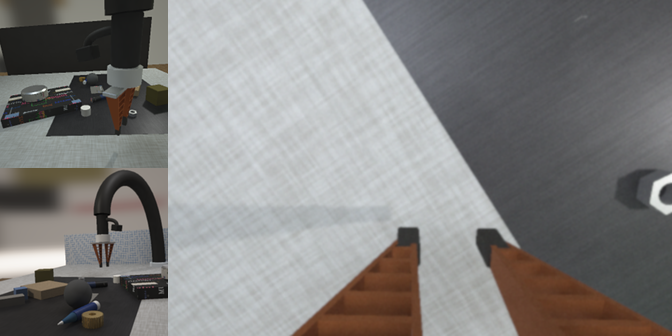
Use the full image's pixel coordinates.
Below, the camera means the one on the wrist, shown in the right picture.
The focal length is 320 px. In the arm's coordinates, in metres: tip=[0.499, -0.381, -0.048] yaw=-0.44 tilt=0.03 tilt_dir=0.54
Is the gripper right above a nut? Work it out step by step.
Nut: pixel (671, 194)
Going straight down, the gripper lands at: (437, 210)
Error right in the picture ≈ 0.124 m
Error up in the picture ≈ 0.012 m
Picture right, in the arm's axes = (cos(yaw), sin(yaw)) = (cos(-0.44), sin(-0.44)) = (0.905, -0.426)
Picture up, in the arm's axes = (-sin(yaw), cos(yaw)) = (0.426, 0.905)
Move = error right × picture right + error up × picture up = 0.124 × (0.905, -0.426) + 0.012 × (0.426, 0.905) = (0.117, -0.042) m
Goal = tip + move = (0.499, -0.381) + (0.117, -0.042) = (0.616, -0.423) m
Distance to move = √(0.117² + (-0.042)²) = 0.124 m
Lined up (within 0.02 m)? 0.124 ≥ 0.02, so no
